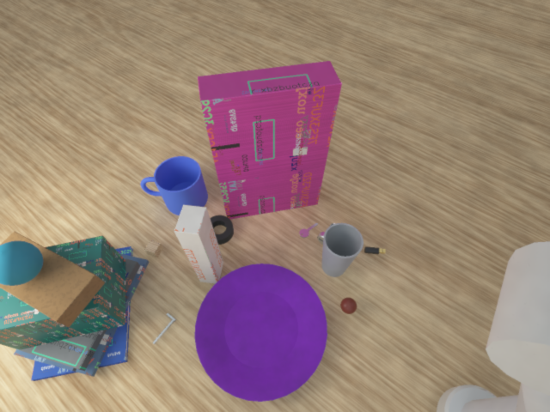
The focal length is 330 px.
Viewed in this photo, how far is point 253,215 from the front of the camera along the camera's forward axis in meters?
0.686

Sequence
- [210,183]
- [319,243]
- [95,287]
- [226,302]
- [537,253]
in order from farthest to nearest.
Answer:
1. [210,183]
2. [319,243]
3. [226,302]
4. [95,287]
5. [537,253]

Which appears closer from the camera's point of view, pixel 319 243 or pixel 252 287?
pixel 252 287

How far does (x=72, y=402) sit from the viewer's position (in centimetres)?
49.9

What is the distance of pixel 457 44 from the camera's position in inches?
41.47

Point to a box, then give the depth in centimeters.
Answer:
(199, 243), 46.8 centimeters

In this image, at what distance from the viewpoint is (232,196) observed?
61.6 centimetres

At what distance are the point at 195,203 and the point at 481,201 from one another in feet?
2.018

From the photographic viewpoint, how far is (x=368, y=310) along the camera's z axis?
1.900ft

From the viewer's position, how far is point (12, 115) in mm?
859

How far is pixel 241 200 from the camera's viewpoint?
2.081ft

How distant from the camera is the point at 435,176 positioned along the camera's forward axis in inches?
29.48

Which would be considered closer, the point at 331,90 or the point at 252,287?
the point at 331,90

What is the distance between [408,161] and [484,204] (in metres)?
0.183

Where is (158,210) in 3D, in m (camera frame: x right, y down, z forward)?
(-0.248, 0.010, 0.695)

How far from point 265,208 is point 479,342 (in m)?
0.447

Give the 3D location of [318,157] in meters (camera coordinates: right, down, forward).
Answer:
(0.076, -0.086, 0.574)

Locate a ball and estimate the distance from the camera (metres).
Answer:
(19,263), 0.398 metres

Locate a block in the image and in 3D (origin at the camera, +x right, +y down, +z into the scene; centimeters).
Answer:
[154, 249], at (-23.0, 8.3, 62.0)

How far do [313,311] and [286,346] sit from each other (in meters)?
0.073
